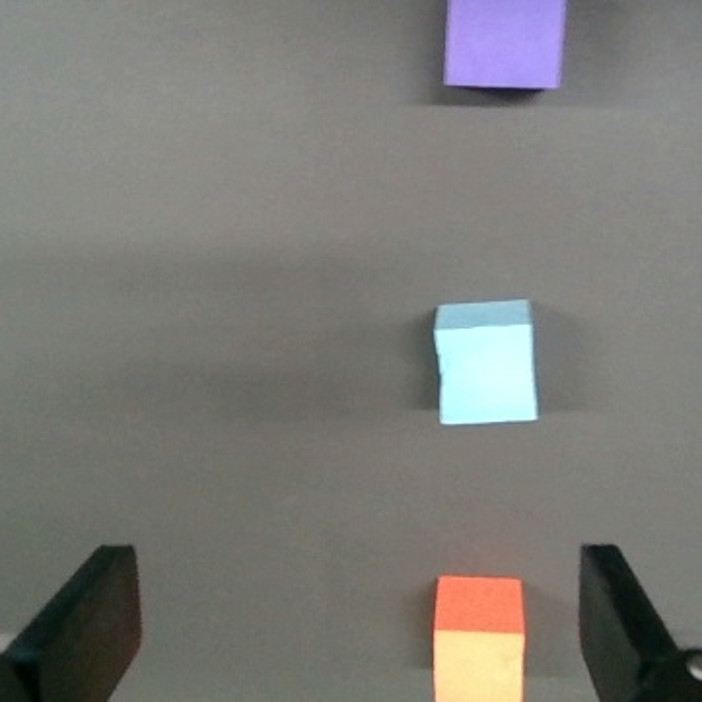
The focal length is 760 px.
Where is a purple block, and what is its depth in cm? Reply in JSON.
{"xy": [508, 12], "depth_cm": 39.9}
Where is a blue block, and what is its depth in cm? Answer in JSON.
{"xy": [487, 356], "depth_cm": 45.5}
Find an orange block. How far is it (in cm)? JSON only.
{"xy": [477, 629], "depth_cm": 51.3}
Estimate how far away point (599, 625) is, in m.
0.133
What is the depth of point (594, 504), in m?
0.539
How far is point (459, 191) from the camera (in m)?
0.488
